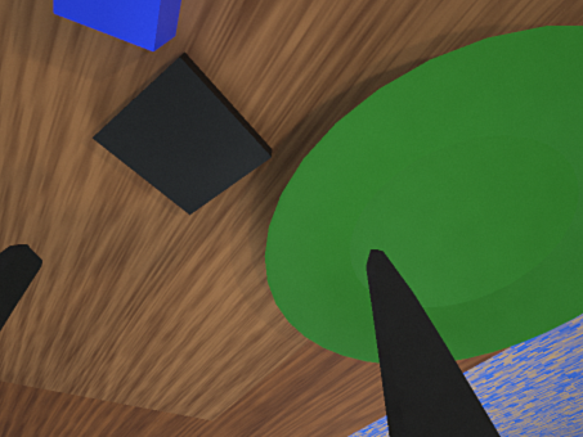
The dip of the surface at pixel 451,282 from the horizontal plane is 0 degrees.
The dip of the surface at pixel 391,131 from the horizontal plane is 20 degrees.
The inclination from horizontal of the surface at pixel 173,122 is 0 degrees.
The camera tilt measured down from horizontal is 51 degrees.
